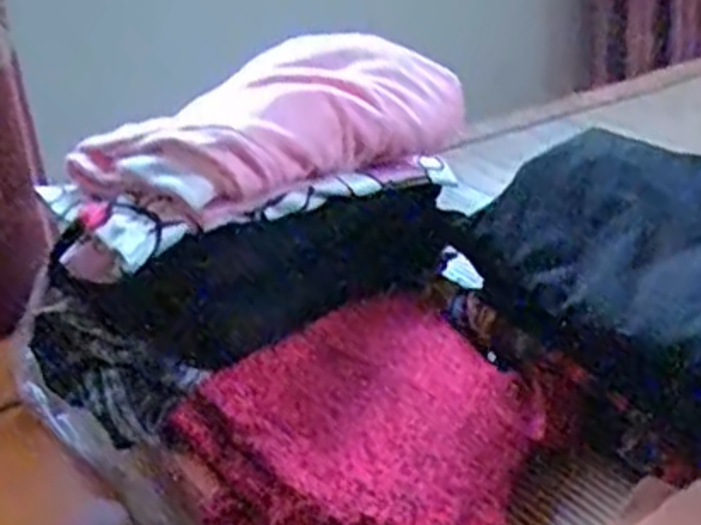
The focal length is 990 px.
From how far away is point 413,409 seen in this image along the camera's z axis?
53.5 cm

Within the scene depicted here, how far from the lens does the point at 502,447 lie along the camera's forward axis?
1.729ft

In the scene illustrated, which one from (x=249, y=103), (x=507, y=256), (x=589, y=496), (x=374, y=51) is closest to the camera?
(x=589, y=496)

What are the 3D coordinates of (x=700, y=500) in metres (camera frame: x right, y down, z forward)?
(0.174, 0.118, 0.494)

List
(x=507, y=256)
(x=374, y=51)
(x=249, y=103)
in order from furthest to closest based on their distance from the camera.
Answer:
1. (x=374, y=51)
2. (x=249, y=103)
3. (x=507, y=256)

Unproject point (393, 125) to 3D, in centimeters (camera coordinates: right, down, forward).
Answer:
(2.9, -9.5, 68.2)

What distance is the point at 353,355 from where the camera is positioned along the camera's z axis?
593mm

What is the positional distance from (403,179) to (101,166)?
221 mm

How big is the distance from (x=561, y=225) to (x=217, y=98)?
25.4cm

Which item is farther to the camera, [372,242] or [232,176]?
[372,242]

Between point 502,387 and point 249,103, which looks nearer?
point 502,387

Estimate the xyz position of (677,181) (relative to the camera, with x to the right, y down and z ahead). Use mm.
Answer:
(212, -52, 640)

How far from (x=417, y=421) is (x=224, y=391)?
115mm

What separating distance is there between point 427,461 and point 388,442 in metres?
0.024

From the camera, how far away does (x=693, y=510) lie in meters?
0.491

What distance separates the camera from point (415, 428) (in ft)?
1.716

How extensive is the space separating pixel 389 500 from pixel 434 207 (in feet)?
1.096

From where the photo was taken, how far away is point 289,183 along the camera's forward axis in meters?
0.641

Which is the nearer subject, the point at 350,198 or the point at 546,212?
the point at 546,212

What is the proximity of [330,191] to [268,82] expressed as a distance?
0.298 ft

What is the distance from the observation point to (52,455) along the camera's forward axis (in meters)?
0.691

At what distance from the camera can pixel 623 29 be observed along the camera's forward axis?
66.32 inches

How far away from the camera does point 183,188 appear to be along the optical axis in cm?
59.0
